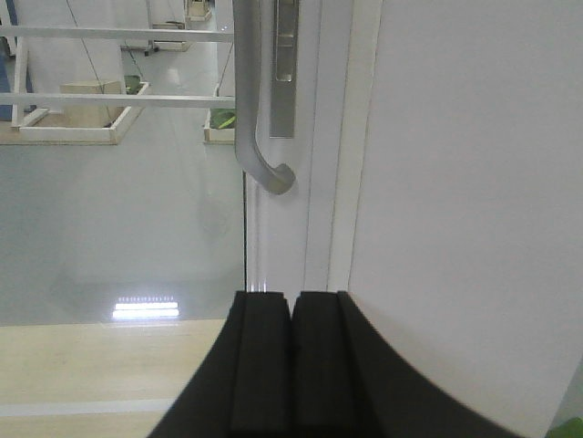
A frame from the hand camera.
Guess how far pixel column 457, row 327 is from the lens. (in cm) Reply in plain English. 67 cm or so.
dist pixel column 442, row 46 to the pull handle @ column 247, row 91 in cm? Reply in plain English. They're about 21 cm apart.
